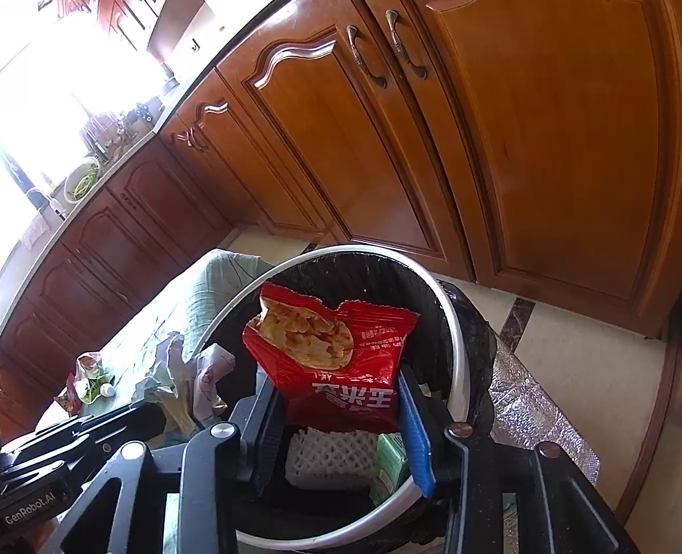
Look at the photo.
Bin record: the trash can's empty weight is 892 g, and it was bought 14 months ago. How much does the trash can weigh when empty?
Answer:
892 g
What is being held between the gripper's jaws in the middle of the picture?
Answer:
It is a shiny red snack packet with a picture of food on it.
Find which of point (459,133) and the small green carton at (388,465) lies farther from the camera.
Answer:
point (459,133)
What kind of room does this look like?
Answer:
It looks like a kitchen with brown wooden cabinets and a bright window.
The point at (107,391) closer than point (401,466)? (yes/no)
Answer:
no
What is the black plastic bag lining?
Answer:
The round bin with the pale rim
